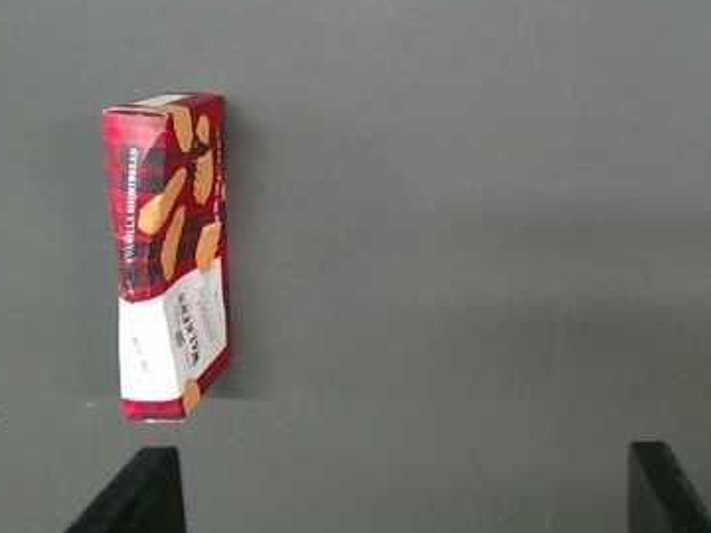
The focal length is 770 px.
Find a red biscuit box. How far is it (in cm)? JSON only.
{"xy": [166, 184], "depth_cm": 45.5}
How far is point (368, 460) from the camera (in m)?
0.601
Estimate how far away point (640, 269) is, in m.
0.567
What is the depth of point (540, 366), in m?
0.585
